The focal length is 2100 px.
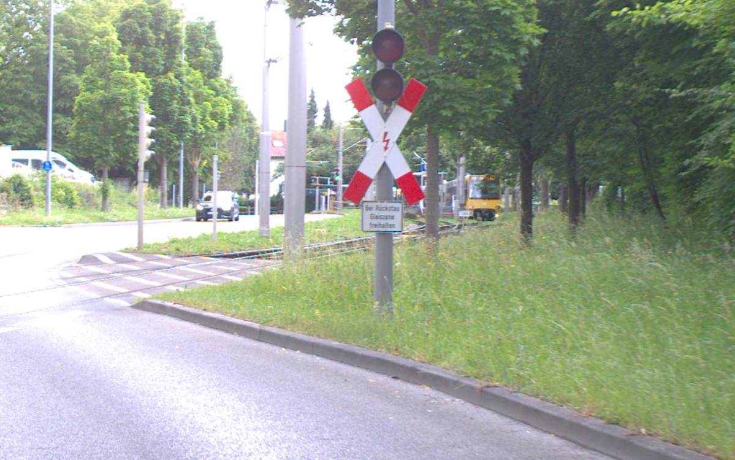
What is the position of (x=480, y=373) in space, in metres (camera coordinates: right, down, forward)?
(0.84, 1.05, 15.48)

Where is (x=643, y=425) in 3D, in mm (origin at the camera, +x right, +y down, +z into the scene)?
(1563, 1100, 11890)

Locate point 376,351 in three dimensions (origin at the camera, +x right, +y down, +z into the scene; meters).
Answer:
(0.08, 1.03, 17.99)

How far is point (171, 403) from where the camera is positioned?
14841 mm

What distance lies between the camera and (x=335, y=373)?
17.2 metres

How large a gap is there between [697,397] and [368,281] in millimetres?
11746

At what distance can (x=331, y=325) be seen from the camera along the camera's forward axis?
2029 cm

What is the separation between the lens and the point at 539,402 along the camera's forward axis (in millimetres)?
13608

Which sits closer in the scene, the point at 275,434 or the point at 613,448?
the point at 613,448

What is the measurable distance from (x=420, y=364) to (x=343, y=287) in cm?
822

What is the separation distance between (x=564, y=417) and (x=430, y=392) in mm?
2744

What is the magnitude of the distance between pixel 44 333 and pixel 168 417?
833 cm

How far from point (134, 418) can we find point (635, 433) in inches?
148

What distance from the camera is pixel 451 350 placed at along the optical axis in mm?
16945

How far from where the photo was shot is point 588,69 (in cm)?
3656

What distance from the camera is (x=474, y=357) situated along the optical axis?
16230 mm

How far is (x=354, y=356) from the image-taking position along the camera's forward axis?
1859 cm

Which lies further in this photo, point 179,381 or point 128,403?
point 179,381

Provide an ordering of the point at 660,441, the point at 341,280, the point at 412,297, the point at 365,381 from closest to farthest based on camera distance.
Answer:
the point at 660,441
the point at 365,381
the point at 412,297
the point at 341,280

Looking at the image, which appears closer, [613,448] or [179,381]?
[613,448]

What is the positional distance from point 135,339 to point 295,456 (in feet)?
30.5

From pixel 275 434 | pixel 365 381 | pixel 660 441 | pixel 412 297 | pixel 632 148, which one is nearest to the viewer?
pixel 660 441

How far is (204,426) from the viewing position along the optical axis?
13.5 metres
